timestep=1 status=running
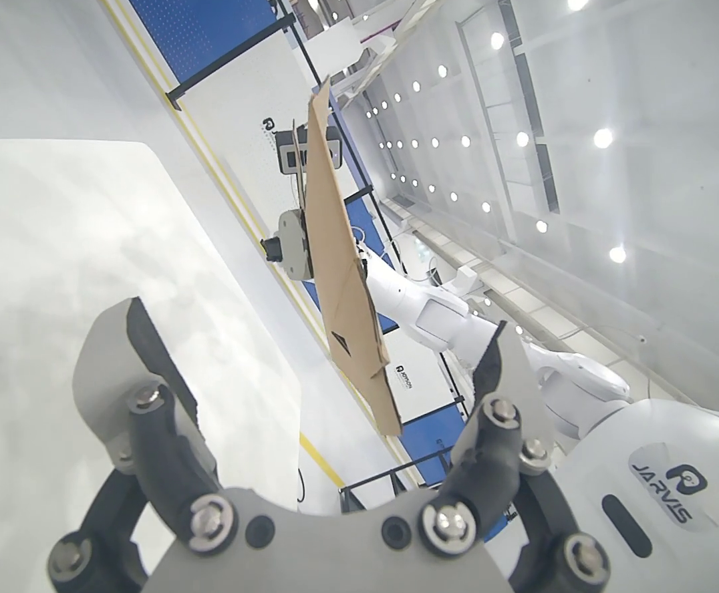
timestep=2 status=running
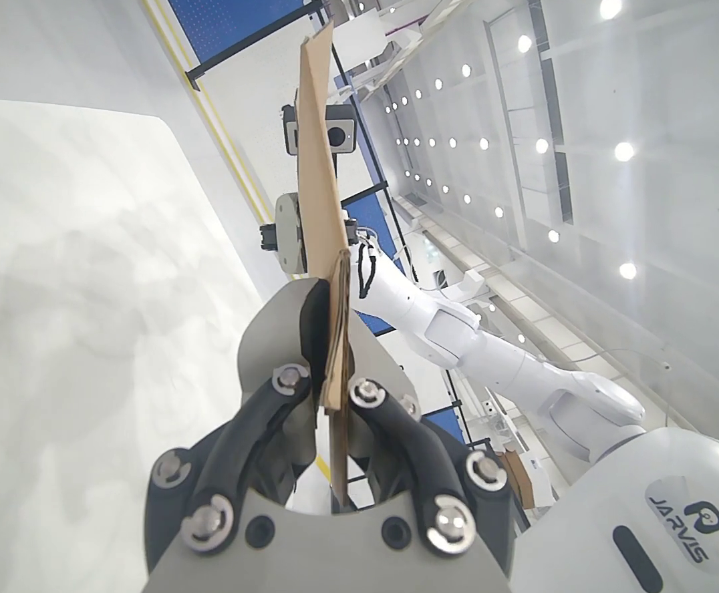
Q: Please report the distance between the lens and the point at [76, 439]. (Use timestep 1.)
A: 22 cm
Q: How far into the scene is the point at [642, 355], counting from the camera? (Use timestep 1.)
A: 445 cm
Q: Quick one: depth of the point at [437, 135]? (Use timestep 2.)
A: 661 cm
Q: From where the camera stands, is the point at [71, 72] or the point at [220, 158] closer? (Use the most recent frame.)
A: the point at [71, 72]
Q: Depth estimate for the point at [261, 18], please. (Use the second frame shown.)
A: 234 cm
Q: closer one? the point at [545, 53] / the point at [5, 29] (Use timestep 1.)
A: the point at [5, 29]
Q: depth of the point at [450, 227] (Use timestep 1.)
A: 716 cm
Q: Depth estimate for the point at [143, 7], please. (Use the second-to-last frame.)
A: 221 cm
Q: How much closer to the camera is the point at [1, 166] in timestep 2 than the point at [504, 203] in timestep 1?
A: 546 cm
